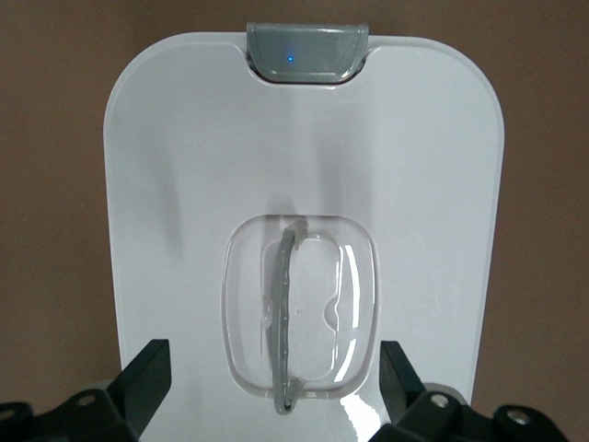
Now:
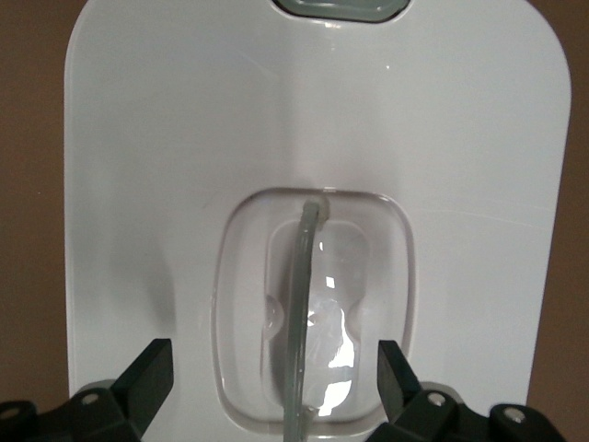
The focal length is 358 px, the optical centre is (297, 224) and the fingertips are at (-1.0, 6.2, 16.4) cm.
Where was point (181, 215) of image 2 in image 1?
[195, 238]
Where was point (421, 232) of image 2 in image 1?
[382, 245]
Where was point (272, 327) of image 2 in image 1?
[268, 319]
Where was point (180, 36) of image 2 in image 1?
[187, 103]
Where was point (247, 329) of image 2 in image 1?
[249, 321]
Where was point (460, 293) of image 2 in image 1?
[416, 291]
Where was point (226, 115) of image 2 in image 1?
[224, 161]
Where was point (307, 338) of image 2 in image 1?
[290, 329]
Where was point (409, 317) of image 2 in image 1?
[375, 310]
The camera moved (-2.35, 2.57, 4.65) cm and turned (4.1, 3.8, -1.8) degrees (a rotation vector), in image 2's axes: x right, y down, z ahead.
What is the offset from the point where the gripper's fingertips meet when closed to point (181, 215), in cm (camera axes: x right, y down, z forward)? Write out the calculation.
Match in image 1: (195, 238)
Lens distortion: small
Corrected for the turn = (195, 238) rotated by (-4.1, -3.8, 1.8) degrees = (167, 261)
Disparity in y = 261 − 215 = 46 px
Pixels from centre = 261 − 224 = 37 px
Depth = (focal length × move down − pixels from centre × move ahead) ÷ disparity = (358 × 2.57 − 37 × 4.65) ÷ 46 = (920.06 − 172.05) ÷ 46 = 748.01 ÷ 46 = 16.3 cm
Right of the camera = (x − centre x) × depth ÷ focal length = (181 − 297) × 16.3 ÷ 358 = -5.3 cm
Down from the camera = (y − centre y) × depth ÷ focal length = (215 − 224) × 16.3 ÷ 358 = -0.4 cm
From the fingertips = (right, down, depth) − fingertips = (-5.3, -0.4, 16.3) − (-1.0, 6.2, 16.4) = (-4.3, -6.6, -0.1) cm
Is that point where the fingertips would close? no
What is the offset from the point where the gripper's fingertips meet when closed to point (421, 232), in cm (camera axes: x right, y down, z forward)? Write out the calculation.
Match in image 1: (382, 245)
Lens distortion: small
Corrected for the turn = (382, 245) rotated by (-4.1, -3.8, 1.8) degrees = (357, 273)
Disparity in x = 357 − 421 = -64 px
Pixels from centre = 357 − 297 = 60 px
Depth = (focal length × move right − pixels from centre × move ahead) ÷ disparity = (358 × (-2.35) − 60 × 4.65) ÷ (-64) = (-841.3 − 279) ÷ (-64) = -1120.3 ÷ (-64) = 17.5 cm
Right of the camera = (x − centre x) × depth ÷ focal length = (421 − 297) × 17.5 ÷ 358 = 6.1 cm
Down from the camera = (y − centre y) × depth ÷ focal length = (232 − 224) × 17.5 ÷ 358 = 0.4 cm
From the fingertips = (right, down, depth) − fingertips = (6.1, 0.4, 17.5) − (-1.0, 6.2, 16.4) = (7.1, -5.8, 1.1) cm
Is that point where the fingertips would close? no
